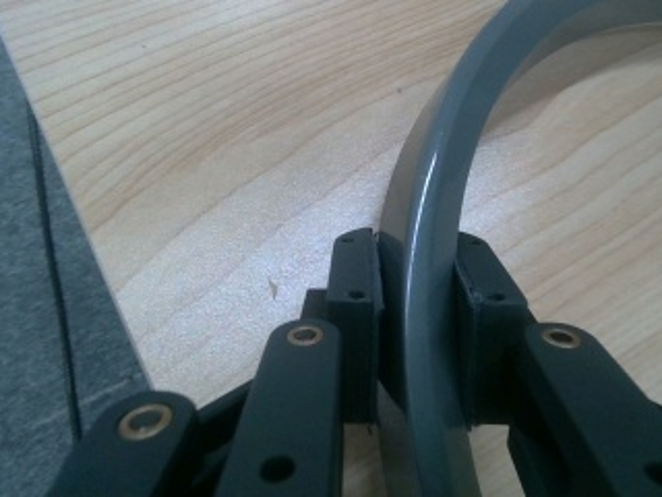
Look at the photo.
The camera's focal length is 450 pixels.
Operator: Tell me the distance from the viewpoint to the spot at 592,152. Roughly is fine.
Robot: 13 cm
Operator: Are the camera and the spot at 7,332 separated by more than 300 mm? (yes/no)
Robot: yes
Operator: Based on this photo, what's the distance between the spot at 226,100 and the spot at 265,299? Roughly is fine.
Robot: 6 cm
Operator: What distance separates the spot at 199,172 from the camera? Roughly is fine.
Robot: 13 cm
